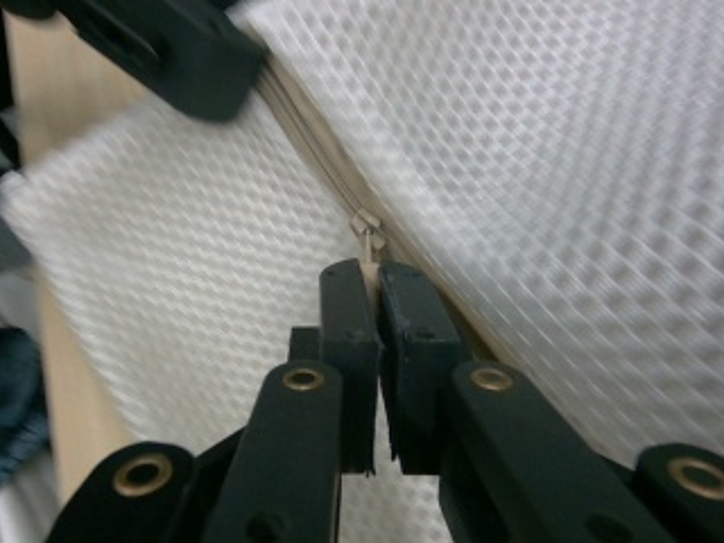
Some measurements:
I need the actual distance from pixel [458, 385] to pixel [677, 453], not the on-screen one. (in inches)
1.0

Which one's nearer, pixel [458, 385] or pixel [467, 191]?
pixel [458, 385]

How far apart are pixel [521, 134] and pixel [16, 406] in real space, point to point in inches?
9.0

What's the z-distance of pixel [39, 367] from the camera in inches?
8.6

